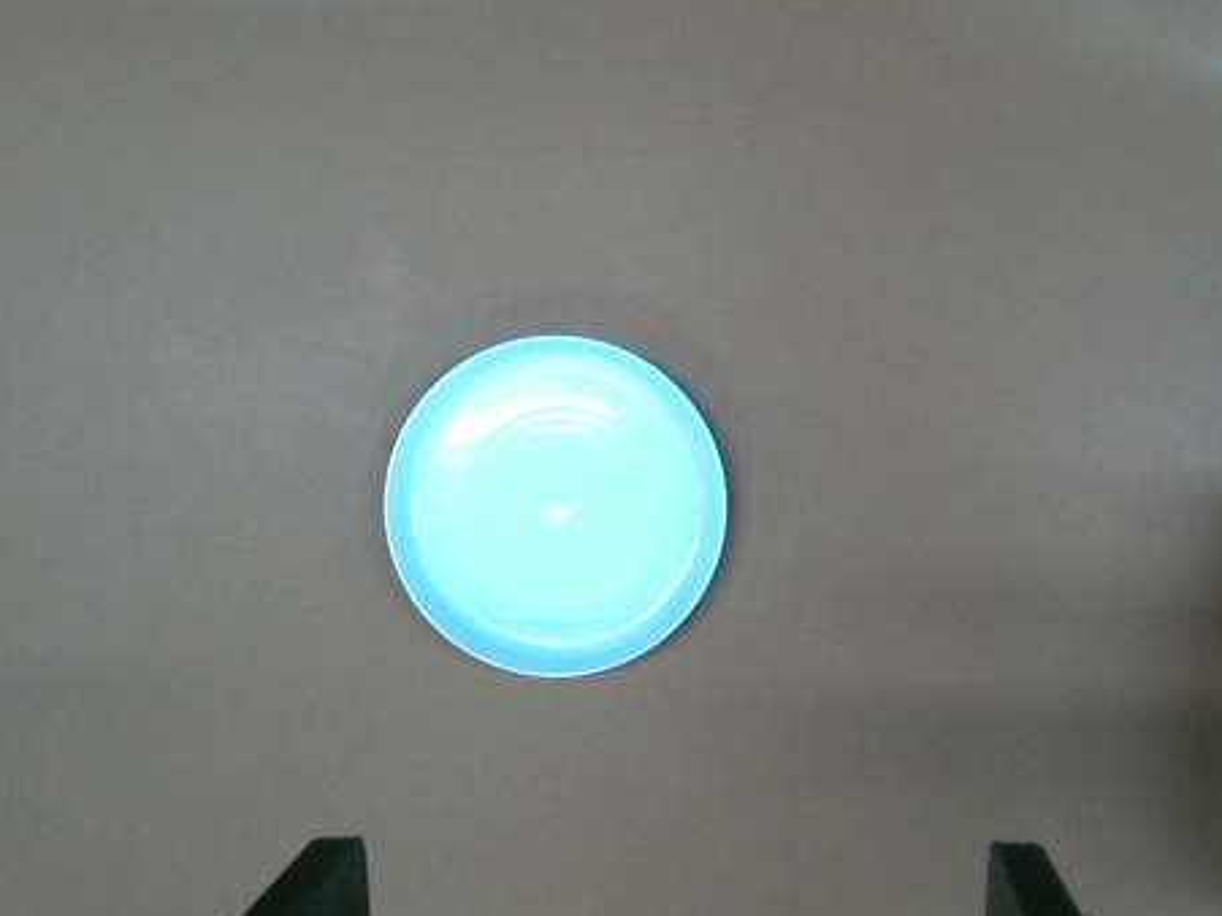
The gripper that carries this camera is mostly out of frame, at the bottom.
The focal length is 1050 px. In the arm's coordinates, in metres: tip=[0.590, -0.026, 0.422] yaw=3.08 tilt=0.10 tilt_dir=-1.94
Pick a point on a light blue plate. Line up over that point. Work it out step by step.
Light blue plate: pixel (556, 491)
Going straight down, the gripper lands at: (703, 624)
Error right in the picture ≈ -0.080 m
Error up in the picture ≈ 0.075 m
Picture right, in the arm's axes = (cos(yaw), sin(yaw)) = (cos(3.08), sin(3.08)) = (-0.998, 0.062)
Picture up, in the arm's axes = (-sin(yaw), cos(yaw)) = (-0.062, -0.998)
Move = error right · picture right + error up · picture up = -0.080 · (-0.998, 0.062) + 0.075 · (-0.062, -0.998) = (0.075, -0.080) m
Goal = tip + move = (0.590, -0.026) + (0.075, -0.080) = (0.665, -0.106) m
Length of the move = √(0.075² + (-0.080)²) = 0.110 m
Lined up before moving (within 0.02 m)? 0.110 ≥ 0.02, so no
